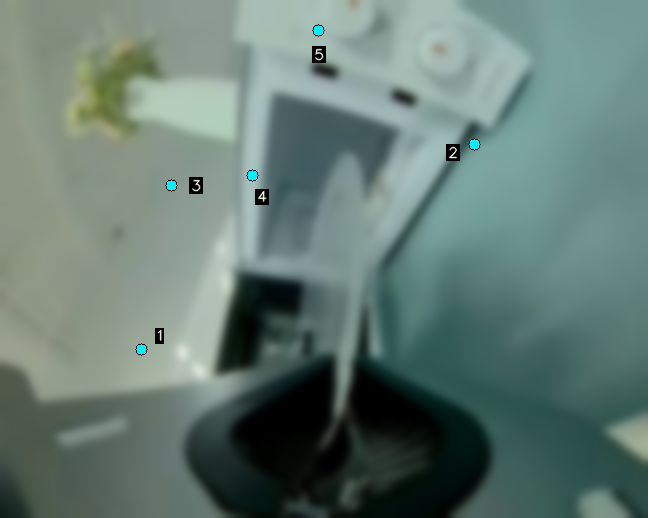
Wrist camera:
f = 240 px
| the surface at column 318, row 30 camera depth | 127 mm |
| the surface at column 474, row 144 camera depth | 205 mm |
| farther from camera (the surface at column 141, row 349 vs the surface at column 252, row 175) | the surface at column 141, row 349 |
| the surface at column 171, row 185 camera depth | 3695 mm |
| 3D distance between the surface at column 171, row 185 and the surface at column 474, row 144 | 4635 mm |
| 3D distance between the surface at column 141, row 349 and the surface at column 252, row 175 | 3527 mm |
